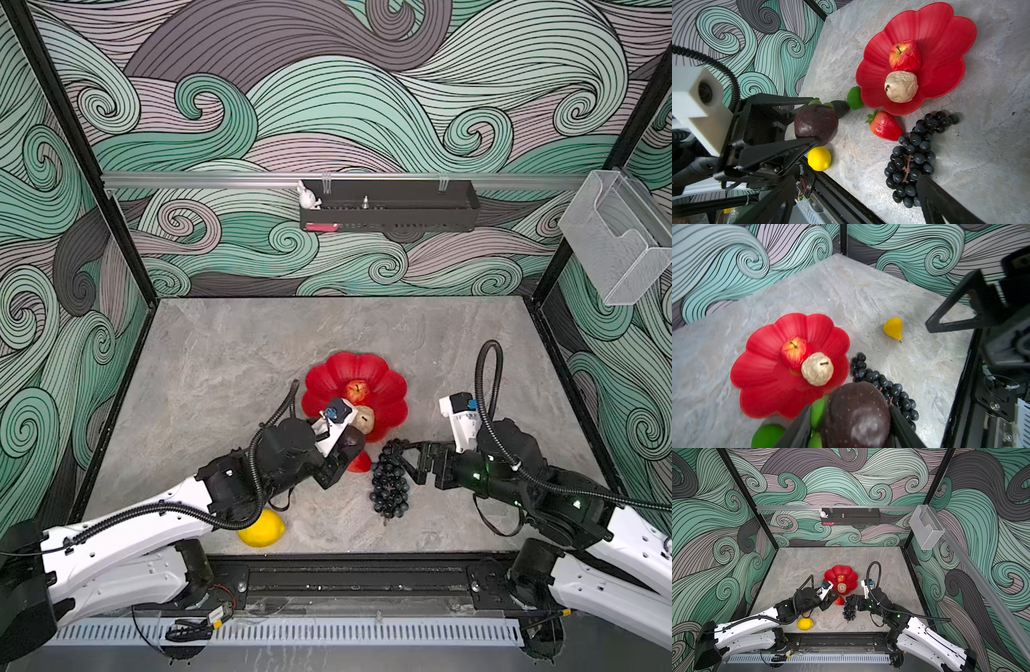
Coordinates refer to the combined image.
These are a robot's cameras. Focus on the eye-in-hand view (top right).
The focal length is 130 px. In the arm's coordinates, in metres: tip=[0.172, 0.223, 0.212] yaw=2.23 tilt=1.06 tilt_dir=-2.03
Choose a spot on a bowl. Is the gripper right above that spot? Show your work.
Bowl: at (943, 23)
Where the gripper would land: (914, 175)
Offset right in the picture ≈ 0.110 m
Offset up in the picture ≈ 0.271 m
Picture right, in the arm's axes = (cos(yaw), sin(yaw)) = (cos(2.23), sin(2.23)) = (-0.612, 0.790)
Picture up, in the arm's axes = (-sin(yaw), cos(yaw)) = (-0.790, -0.612)
Move = offset right × picture right + offset up × picture up = 0.110 × (-0.612, 0.790) + 0.271 × (-0.790, -0.612) = (-0.281, -0.079) m
New position = tip + move = (0.172, 0.223) + (-0.281, -0.079) = (-0.109, 0.144) m
Length of the move = √((-0.281)² + (-0.079)²) = 0.292 m
Lined up (within 0.02 m)? 0.292 ≥ 0.02, so no
